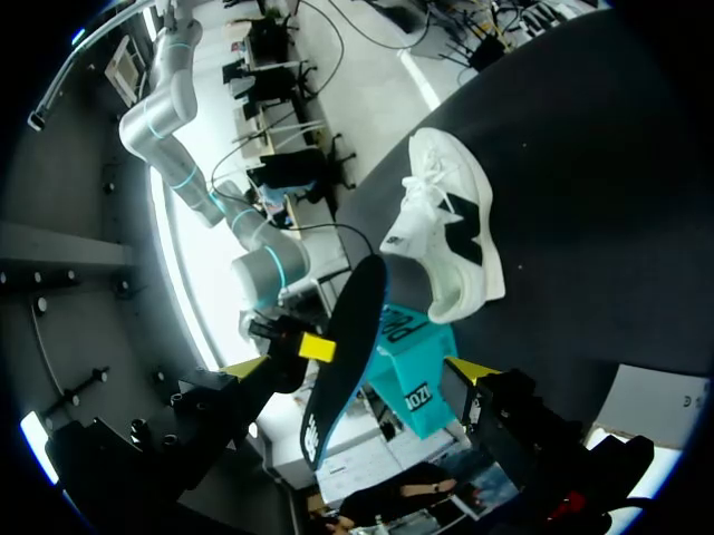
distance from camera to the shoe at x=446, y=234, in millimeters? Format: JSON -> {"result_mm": 286}
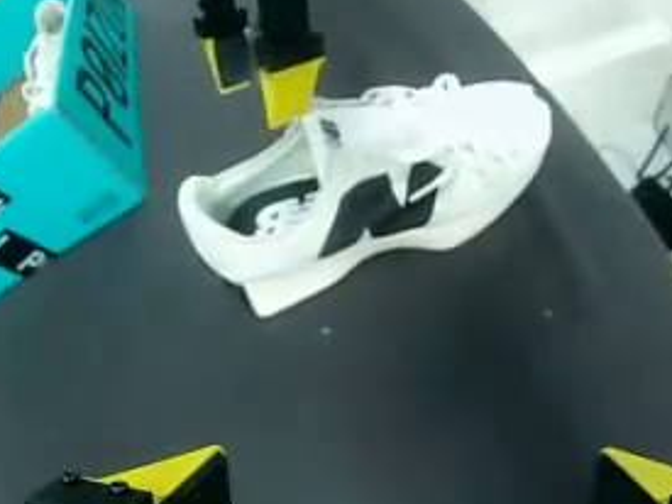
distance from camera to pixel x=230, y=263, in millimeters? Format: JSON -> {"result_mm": 360}
